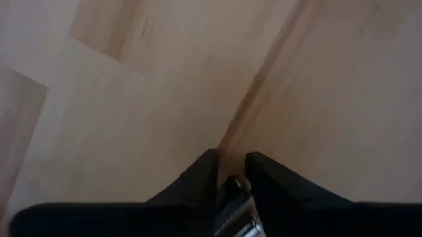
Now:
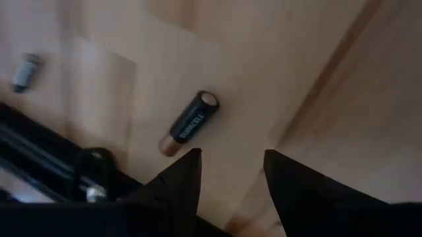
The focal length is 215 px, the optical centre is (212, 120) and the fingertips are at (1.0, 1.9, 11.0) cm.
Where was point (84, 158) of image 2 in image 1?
out of view
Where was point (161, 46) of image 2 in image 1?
[82, 73]
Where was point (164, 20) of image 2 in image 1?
[91, 46]
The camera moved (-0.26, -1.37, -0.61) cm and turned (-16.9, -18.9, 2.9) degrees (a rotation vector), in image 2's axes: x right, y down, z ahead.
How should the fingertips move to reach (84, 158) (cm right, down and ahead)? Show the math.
Match in image 1: out of view, so can't triangulate
Depth by eye ≈ 17.1 cm
Right of the camera = (x − centre x) × depth ÷ focal length = (84 − 212) × 17.1 ÷ 215 = -10.2 cm
Down from the camera = (y − centre y) × depth ÷ focal length = (158 − 120) × 17.1 ÷ 215 = 3.0 cm
Offset = (right, down, depth) − fingertips = (-10.2, 3.0, 17.1) − (1.0, 1.9, 11.0) = (-11.2, 1.1, 6.1) cm
Between the fingers? no
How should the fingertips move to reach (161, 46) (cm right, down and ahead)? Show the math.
Match in image 1: (82, 73)
Lens distortion: small
Corrected for the turn = (82, 73) rotated by (16.9, 18.9, -2.9) degrees = (154, 16)
Parallax in y = 16 − 46 = -30 px
Pixels from centre = 16 − 120 = -104 px
Depth = (focal length × move down − pixels from centre × move ahead) ÷ parallax = (215 × (-1.37) − (-104) × (-0.61)) ÷ (-30) = (-294.55 − 63.44) ÷ (-30) = -357.99 ÷ (-30) = 11.9 cm
Right of the camera = (x − centre x) × depth ÷ focal length = (161 − 212) × 11.9 ÷ 215 = -2.8 cm
Down from the camera = (y − centre y) × depth ÷ focal length = (46 − 120) × 11.9 ÷ 215 = -4.1 cm
Offset = (right, down, depth) − fingertips = (-2.8, -4.1, 11.9) − (1.0, 1.9, 11.0) = (-3.8, -6.0, 0.9) cm
Between the fingers? no
